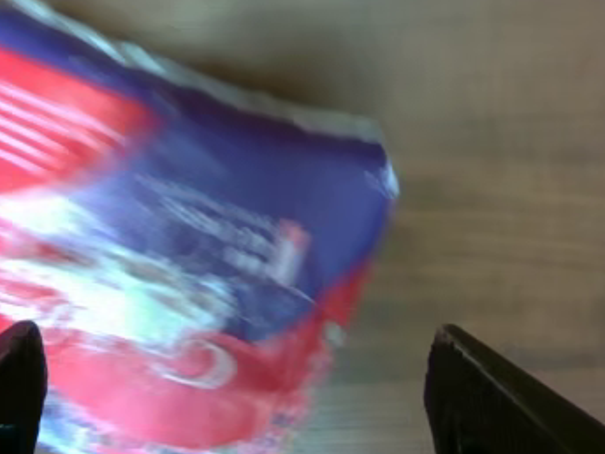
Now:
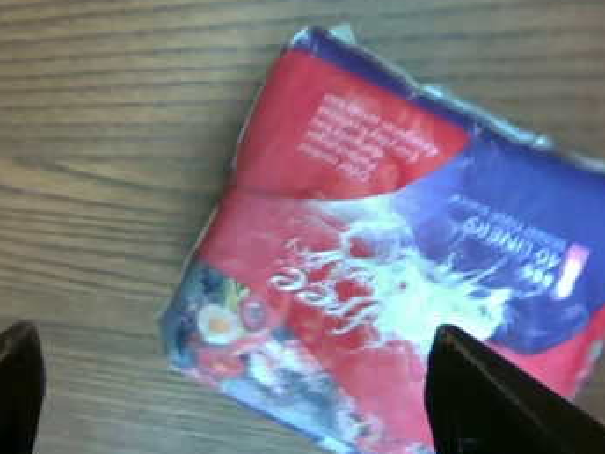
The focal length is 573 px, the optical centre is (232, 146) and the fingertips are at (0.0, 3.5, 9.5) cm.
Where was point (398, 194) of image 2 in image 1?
[72, 183]
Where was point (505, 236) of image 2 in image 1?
[204, 219]
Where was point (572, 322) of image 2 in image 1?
[290, 307]
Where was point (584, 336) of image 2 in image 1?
[312, 322]
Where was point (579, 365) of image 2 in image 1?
[307, 351]
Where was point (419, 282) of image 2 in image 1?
[118, 278]
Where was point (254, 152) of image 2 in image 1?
out of view
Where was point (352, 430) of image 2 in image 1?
[80, 436]
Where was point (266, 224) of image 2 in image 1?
out of view
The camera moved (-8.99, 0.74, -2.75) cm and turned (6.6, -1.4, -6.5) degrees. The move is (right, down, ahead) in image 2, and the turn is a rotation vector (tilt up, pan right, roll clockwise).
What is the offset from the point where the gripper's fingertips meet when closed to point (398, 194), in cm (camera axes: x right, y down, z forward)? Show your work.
Match in image 1: (72, 183)
Lens distortion: small
Without the rotation = (72, 183) rotated by (-6.6, 1.4, 6.5) degrees = (78, 232)
Parallax in x = 78 − 398 = -320 px
Pixels from centre = 78 − 232 = -154 px
Depth = (focal length × move right − pixels from centre × move ahead) ÷ parallax = (573 × (-8.99) − (-154) × (-2.75)) ÷ (-320) = (-5151.27 − 423.5) ÷ (-320) = -5574.77 ÷ (-320) = 17.4 cm
Right of the camera = (x − centre x) × depth ÷ focal length = (398 − 232) × 17.4 ÷ 573 = 5.0 cm
Down from the camera = (y − centre y) × depth ÷ focal length = (194 − 146) × 17.4 ÷ 573 = 1.5 cm
From the fingertips = (right, down, depth) − fingertips = (5.0, 1.5, 17.4) − (0.0, 3.5, 9.5) = (5.0, -2.0, 7.9) cm
Would closing now pinch that exact spot? no
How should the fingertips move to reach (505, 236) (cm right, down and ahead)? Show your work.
Match in image 1: (204, 219)
Lens distortion: small
Without the rotation = (204, 219) rotated by (-6.6, 1.4, 6.5) degrees = (206, 284)
Parallax in x = 206 − 505 = -299 px
Pixels from centre = 206 − 232 = -26 px
Depth = (focal length × move right − pixels from centre × move ahead) ÷ parallax = (573 × (-8.99) − (-26) × (-2.75)) ÷ (-299) = (-5151.27 − 71.5) ÷ (-299) = -5222.77 ÷ (-299) = 17.5 cm
Right of the camera = (x − centre x) × depth ÷ focal length = (505 − 232) × 17.5 ÷ 573 = 8.3 cm
Down from the camera = (y − centre y) × depth ÷ focal length = (236 − 146) × 17.5 ÷ 573 = 2.7 cm
From the fingertips = (right, down, depth) − fingertips = (8.3, 2.7, 17.5) − (0.0, 3.5, 9.5) = (8.3, -0.8, 8.0) cm
Would closing now pinch that exact spot? no
